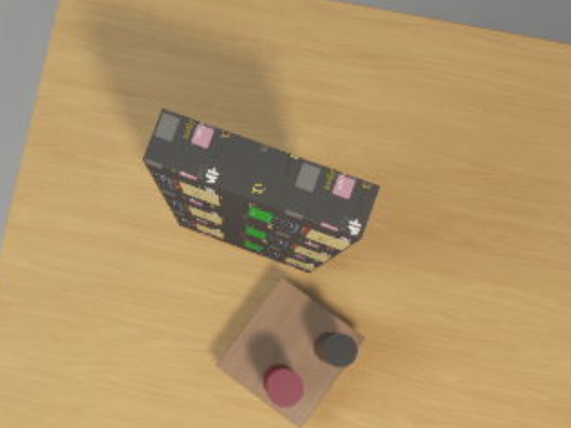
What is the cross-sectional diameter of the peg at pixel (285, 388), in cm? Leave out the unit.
3
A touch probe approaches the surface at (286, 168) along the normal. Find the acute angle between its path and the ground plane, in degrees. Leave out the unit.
90
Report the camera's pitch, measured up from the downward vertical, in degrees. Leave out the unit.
10
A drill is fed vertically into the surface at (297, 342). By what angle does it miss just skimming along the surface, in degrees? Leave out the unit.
90
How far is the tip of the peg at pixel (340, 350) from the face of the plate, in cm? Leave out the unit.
6
